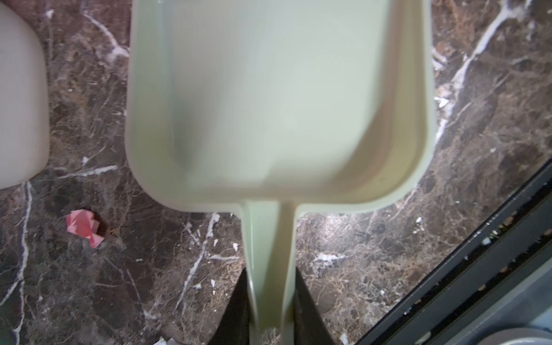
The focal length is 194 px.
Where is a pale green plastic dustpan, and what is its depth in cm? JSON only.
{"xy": [269, 89], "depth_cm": 10.0}
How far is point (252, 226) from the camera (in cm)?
7.7
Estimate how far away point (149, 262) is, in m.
0.236
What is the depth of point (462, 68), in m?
0.153
